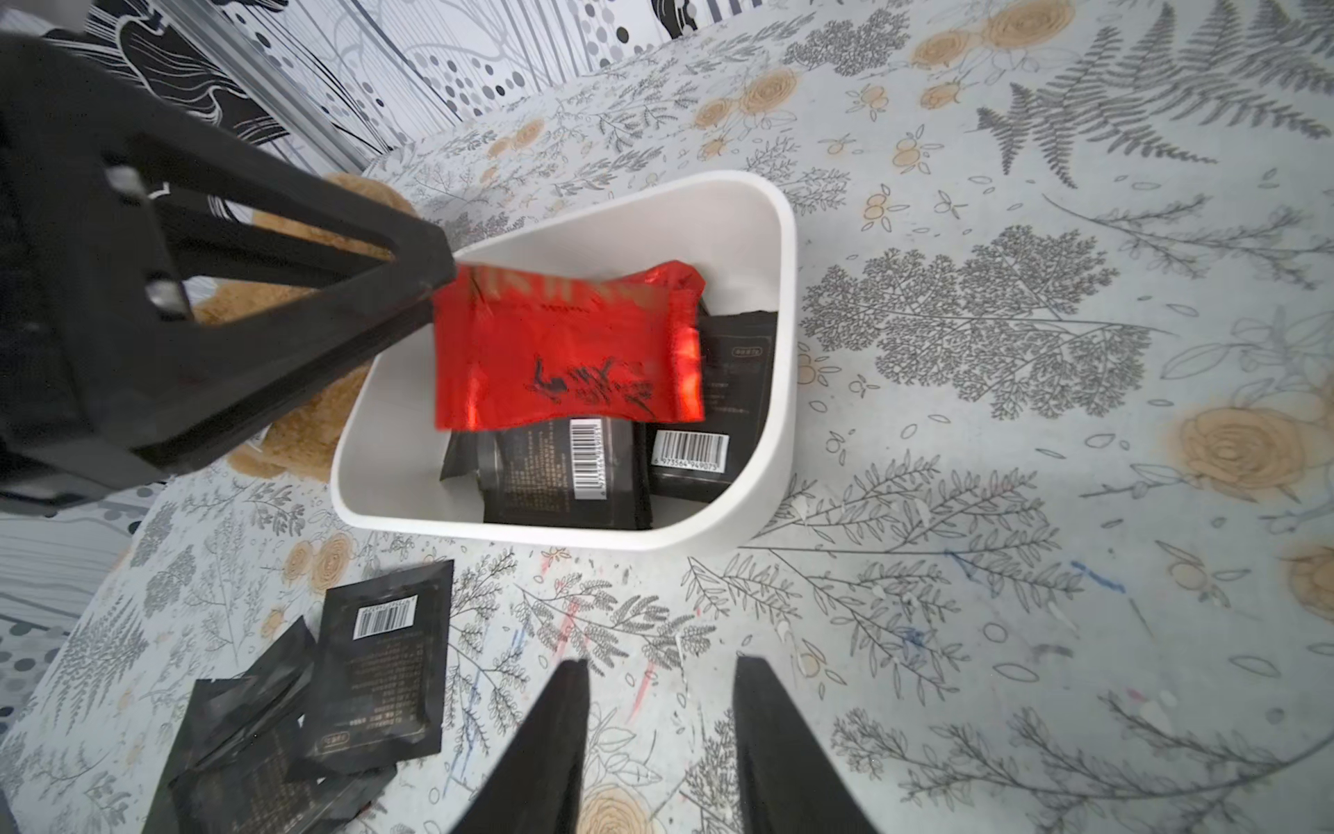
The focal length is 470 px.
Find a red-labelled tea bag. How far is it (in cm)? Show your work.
Position in the image: (549, 345)
Edge pixels: (436, 347), (698, 344)
Span in pixels = sqrt((698 - 436)**2 + (347 - 344)**2) = 262 px
Real span ~ 10.3 cm
Depth = focal length * real span / span in pixels = 470 * 10.3 / 262 = 18.5 cm
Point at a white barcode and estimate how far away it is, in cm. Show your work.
Position in the image: (688, 450)
Edge pixels: (654, 446), (726, 454)
Span in pixels = sqrt((726 - 654)**2 + (454 - 446)**2) = 72 px
Real span ~ 3.2 cm
Depth = focal length * real span / span in pixels = 470 * 3.2 / 72 = 20.9 cm
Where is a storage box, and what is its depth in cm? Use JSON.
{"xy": [715, 221], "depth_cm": 22.7}
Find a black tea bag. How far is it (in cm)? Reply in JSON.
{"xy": [377, 684], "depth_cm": 24.4}
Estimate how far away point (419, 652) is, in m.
0.250
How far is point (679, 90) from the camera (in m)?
0.380
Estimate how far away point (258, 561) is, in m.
0.360
